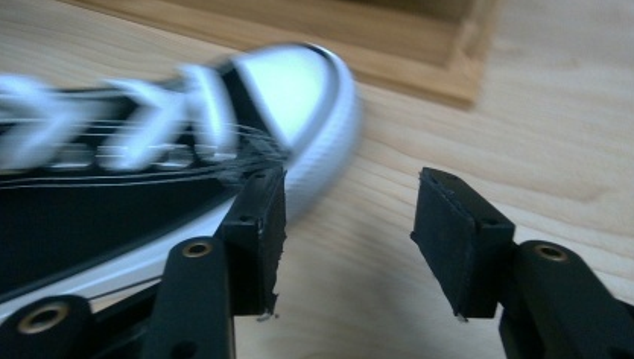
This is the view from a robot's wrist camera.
Depth reading at point (244, 93)? 138 mm
How far does point (32, 123) lie from the point of view of this shot? 120 mm
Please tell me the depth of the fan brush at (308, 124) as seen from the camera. There isn't a fan brush in this view.
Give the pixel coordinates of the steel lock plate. I can't see the steel lock plate here.
What is the distance between the camera and the table sneaker at (149, 172)? 125 mm
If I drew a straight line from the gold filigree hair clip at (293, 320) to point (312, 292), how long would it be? I can't spot any gold filigree hair clip.
